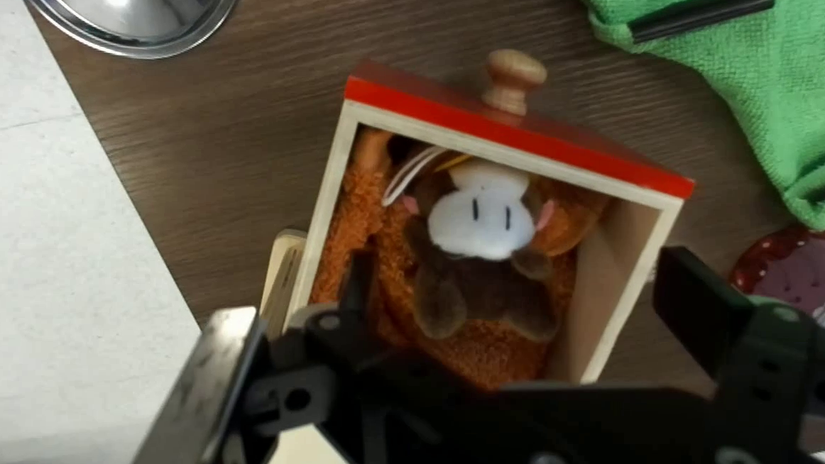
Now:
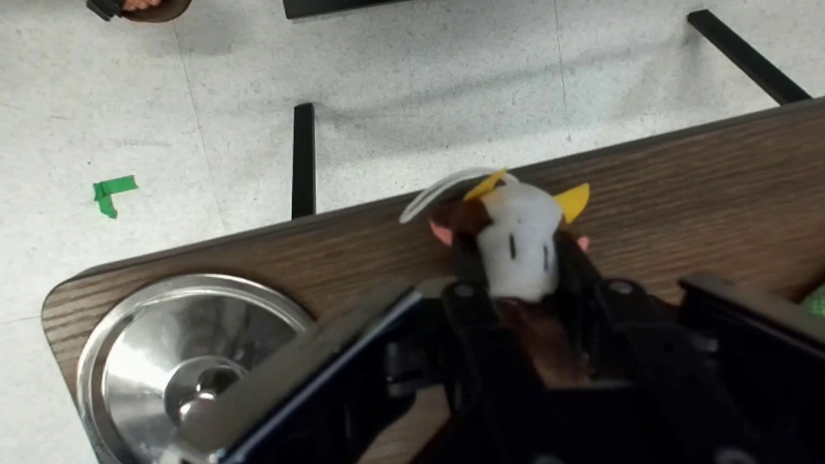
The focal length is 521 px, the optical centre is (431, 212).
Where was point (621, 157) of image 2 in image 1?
out of view
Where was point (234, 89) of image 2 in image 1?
out of view
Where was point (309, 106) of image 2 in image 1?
out of view
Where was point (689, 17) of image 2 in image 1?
out of view
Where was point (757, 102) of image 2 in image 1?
out of view
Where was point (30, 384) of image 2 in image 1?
[40, 190]
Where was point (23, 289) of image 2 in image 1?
[13, 96]
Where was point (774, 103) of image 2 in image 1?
out of view
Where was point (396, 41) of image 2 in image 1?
out of view
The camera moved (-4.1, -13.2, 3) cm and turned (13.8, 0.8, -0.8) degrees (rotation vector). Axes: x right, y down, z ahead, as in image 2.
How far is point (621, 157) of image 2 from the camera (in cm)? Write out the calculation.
Same point in image 1: out of view, so can't triangulate
Depth by eye ≈ 19.4 cm
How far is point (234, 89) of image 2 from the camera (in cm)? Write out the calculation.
Same point in image 1: out of view, so can't triangulate
Depth by eye ≈ 89.5 cm
